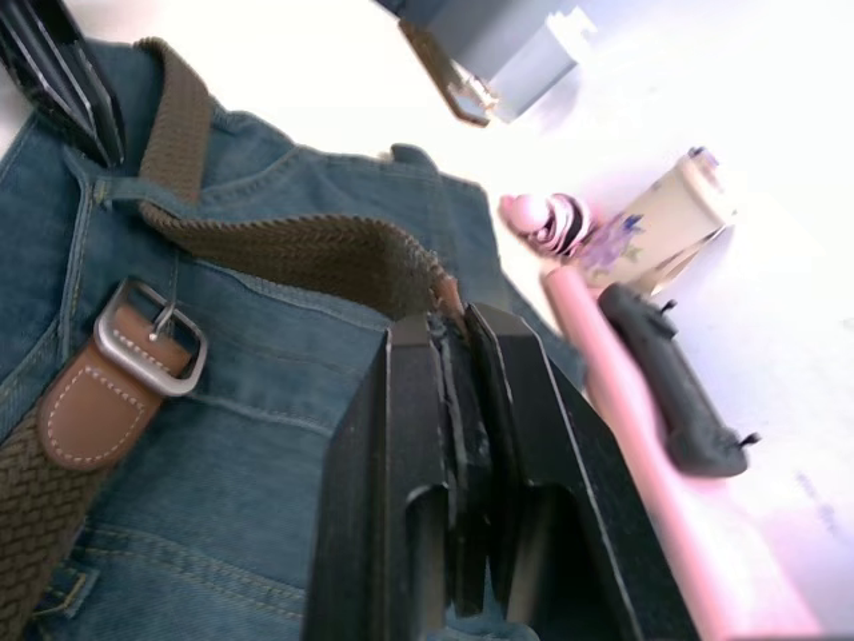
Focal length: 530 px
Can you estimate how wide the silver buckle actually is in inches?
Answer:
1.6
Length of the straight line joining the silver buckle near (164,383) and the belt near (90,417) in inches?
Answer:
1.0
